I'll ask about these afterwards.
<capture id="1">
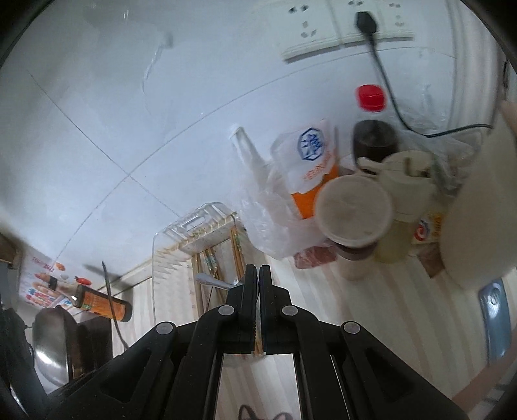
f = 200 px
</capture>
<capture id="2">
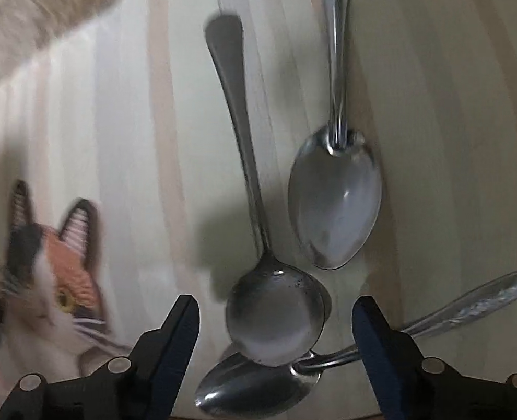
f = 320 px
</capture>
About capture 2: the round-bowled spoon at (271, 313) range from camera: 11 cm
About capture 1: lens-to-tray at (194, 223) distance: 34 cm
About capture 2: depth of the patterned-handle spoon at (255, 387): 12 cm
